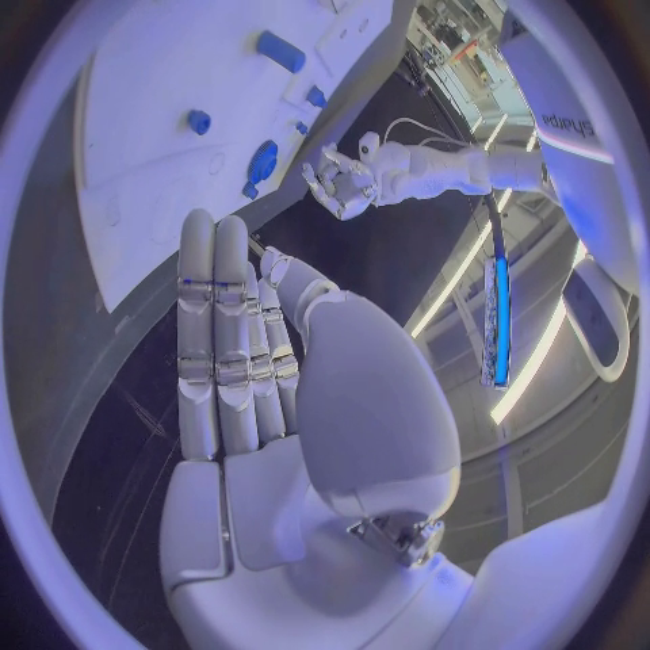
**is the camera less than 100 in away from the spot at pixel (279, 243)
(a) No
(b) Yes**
b

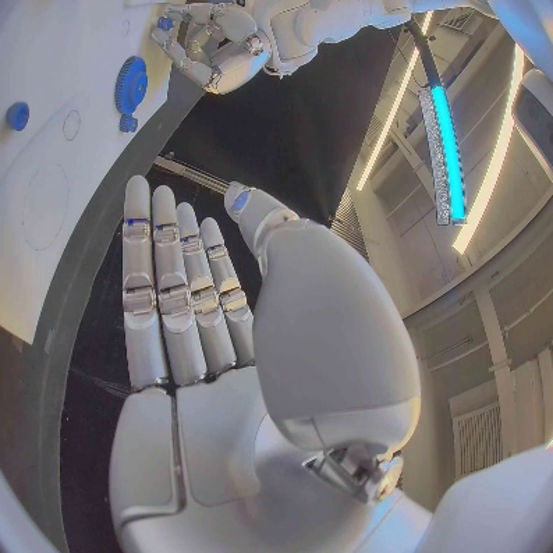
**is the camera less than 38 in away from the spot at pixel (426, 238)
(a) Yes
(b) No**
b

